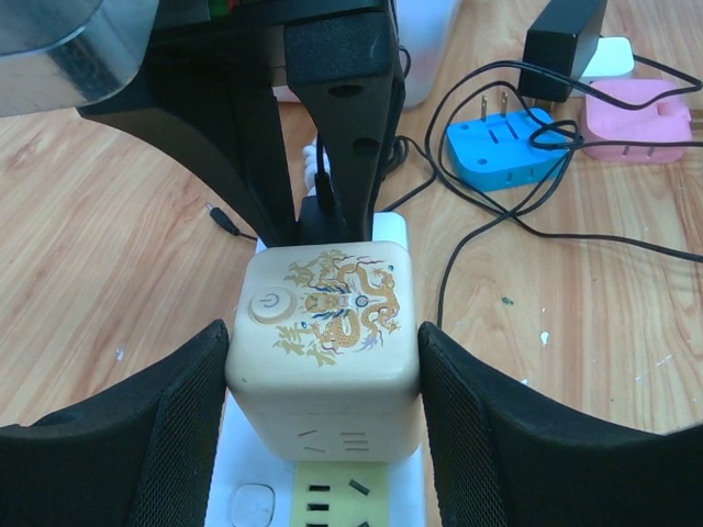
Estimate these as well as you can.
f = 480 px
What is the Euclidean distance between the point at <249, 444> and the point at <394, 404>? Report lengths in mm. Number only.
78
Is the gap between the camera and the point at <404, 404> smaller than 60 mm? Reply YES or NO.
NO
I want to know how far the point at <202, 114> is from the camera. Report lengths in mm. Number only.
127
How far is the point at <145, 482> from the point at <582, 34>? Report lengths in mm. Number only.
325
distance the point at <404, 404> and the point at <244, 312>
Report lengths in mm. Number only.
55
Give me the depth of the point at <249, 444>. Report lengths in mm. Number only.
182
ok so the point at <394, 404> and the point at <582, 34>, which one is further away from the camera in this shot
point at <582, 34>
